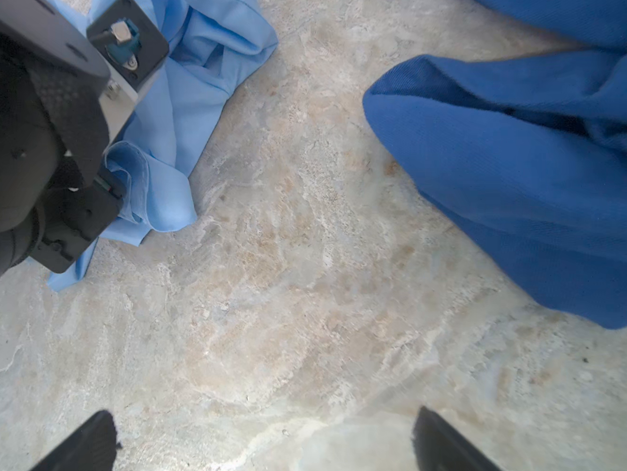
I'd like to know which is nearer the camera: the dark blue garment at pixel <571, 184> or the cloth at pixel <188, 62>.
Of the dark blue garment at pixel <571, 184> and the cloth at pixel <188, 62>, the shallower in depth is the dark blue garment.
Need depth of the surface at <516, 421> from the camera. Use centimeters.
Looking through the camera, the surface at <516, 421> is about 20.0cm away.
Could you estimate how far the surface at <582, 440> is from the camera? Use centimeters.
The distance between the camera and the surface at <582, 440> comes out to 19.5cm.
I'd like the distance from the camera to the surface at <137, 246>. Use centimeters.
The surface at <137, 246> appears at a camera distance of 25.9cm.
Compare the depth of the surface at <155, 48> and the surface at <265, 213>. Which is farther?
Out of the surface at <155, 48> and the surface at <265, 213>, the one further from the camera is the surface at <265, 213>.
how far apart the cloth at pixel <188, 62> and the surface at <155, 48>
Use centimeters.
Measured in 3D, the distance from the cloth at pixel <188, 62> to the surface at <155, 48> is 9.5cm.
